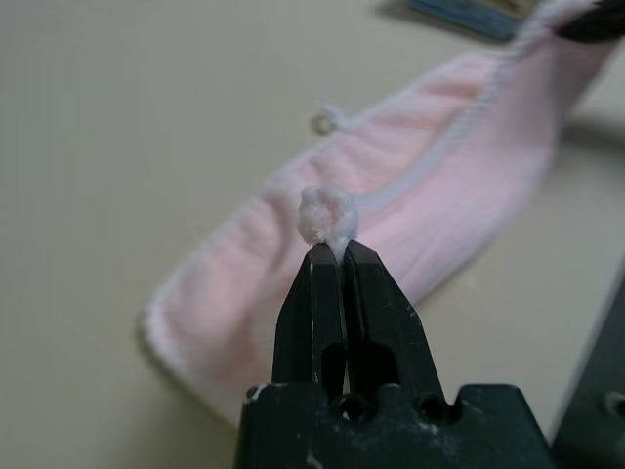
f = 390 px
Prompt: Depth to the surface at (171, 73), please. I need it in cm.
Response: 36.9 cm

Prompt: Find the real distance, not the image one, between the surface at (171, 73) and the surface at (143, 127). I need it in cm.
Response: 8.1 cm

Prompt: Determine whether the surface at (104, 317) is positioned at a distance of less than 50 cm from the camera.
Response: yes

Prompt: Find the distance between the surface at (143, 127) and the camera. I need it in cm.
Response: 32.2 cm

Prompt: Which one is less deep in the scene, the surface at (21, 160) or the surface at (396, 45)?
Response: the surface at (21, 160)

